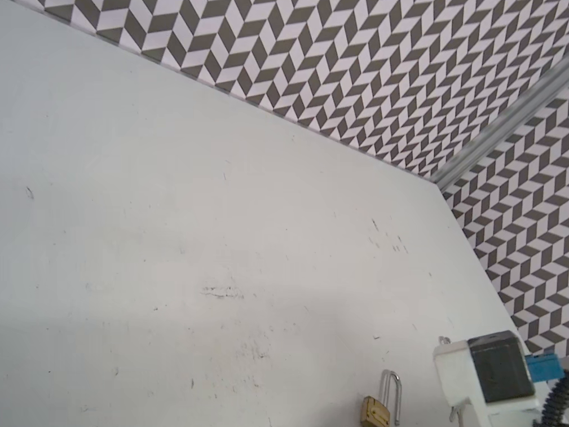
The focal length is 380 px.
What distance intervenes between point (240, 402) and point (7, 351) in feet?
0.504

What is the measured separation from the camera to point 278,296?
1.178 ft

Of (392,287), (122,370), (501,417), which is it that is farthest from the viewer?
(392,287)

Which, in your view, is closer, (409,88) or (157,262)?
(157,262)

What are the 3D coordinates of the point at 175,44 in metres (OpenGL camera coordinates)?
(-0.133, 0.186, -0.507)

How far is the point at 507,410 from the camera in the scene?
191 mm

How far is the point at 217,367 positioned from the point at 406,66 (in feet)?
1.785

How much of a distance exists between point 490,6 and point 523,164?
307mm

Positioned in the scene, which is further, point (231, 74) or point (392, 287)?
point (231, 74)

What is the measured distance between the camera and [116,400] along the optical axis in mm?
216

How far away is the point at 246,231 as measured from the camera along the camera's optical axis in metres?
0.391

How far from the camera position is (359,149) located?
0.750 metres

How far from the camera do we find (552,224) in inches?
28.80

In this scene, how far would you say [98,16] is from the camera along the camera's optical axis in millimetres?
459

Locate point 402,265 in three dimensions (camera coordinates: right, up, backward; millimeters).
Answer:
(169, -75, -546)

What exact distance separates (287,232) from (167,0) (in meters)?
0.278

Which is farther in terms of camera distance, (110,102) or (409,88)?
(409,88)

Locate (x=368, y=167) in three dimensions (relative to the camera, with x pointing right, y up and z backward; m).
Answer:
(0.145, 0.066, -0.681)

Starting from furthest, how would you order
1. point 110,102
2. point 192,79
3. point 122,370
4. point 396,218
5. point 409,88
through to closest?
point 409,88
point 396,218
point 192,79
point 110,102
point 122,370

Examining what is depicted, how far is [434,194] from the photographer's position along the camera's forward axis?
2.614 ft

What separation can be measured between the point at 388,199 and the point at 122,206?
453mm

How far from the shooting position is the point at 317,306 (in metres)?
0.384

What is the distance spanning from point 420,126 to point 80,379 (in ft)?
2.301
